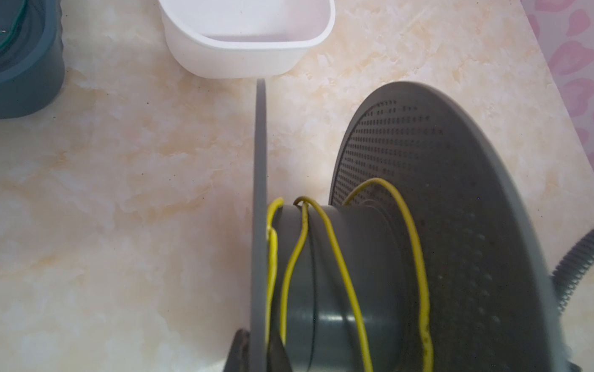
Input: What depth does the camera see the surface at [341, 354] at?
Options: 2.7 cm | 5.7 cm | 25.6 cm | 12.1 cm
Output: 12.1 cm
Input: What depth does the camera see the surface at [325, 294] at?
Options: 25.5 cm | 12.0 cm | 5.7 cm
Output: 12.0 cm
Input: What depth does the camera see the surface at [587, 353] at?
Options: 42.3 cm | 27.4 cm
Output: 42.3 cm
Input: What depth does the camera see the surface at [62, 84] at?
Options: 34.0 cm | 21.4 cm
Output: 21.4 cm
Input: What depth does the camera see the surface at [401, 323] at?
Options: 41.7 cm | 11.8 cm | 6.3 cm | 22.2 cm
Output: 11.8 cm
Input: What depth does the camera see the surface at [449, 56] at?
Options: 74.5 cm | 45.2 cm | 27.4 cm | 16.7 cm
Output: 45.2 cm
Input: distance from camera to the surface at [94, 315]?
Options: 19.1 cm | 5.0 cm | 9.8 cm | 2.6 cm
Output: 19.1 cm
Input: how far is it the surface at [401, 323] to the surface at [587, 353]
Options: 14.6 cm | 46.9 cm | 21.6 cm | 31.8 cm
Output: 46.9 cm
